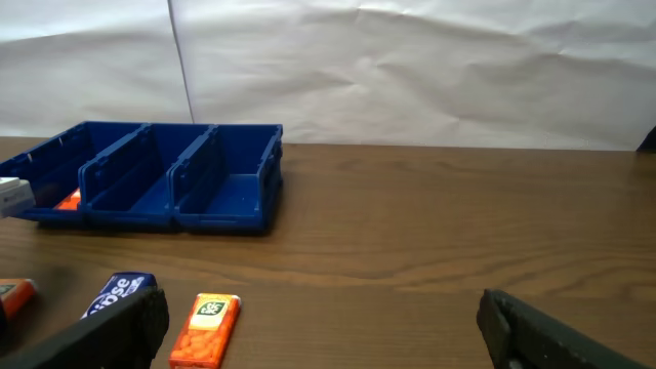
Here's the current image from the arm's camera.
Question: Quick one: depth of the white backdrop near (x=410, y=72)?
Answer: The camera is 54.4 cm from the white backdrop near (x=410, y=72).

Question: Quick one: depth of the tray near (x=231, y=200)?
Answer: The camera is 44.8 cm from the tray near (x=231, y=200).

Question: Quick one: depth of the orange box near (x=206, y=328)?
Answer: The camera is 26.3 cm from the orange box near (x=206, y=328).

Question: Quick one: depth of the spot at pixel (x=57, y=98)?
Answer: The camera is 60.9 cm from the spot at pixel (x=57, y=98).

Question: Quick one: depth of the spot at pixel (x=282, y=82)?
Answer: The camera is 56.4 cm from the spot at pixel (x=282, y=82).

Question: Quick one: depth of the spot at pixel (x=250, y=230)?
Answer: The camera is 39.8 cm from the spot at pixel (x=250, y=230).

